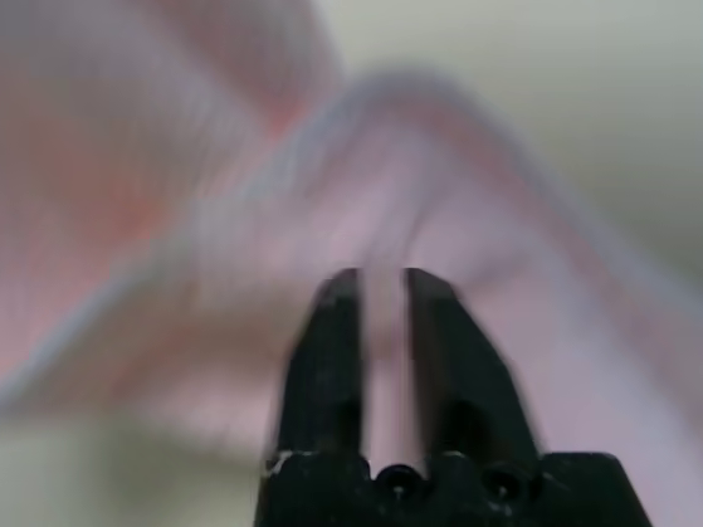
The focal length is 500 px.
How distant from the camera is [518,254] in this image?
152 mm

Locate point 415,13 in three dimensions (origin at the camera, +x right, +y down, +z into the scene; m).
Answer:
(0.028, -0.109, 0.214)

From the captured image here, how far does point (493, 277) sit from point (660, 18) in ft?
0.334

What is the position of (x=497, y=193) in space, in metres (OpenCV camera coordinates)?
(0.045, -0.022, 0.153)

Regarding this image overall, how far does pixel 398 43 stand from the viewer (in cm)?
21.4

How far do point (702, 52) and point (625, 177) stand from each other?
0.045m

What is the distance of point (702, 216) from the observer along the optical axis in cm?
13.8

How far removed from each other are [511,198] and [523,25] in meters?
0.077

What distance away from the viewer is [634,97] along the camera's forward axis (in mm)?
157

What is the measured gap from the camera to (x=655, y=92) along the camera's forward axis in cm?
15.4

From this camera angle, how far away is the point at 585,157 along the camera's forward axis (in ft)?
0.522

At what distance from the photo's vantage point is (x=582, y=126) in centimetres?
16.2

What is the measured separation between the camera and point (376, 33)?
22.2 cm

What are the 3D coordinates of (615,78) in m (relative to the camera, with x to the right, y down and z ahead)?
(0.087, -0.061, 0.162)

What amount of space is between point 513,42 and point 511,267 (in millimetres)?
91

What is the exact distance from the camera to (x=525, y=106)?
17.4 cm
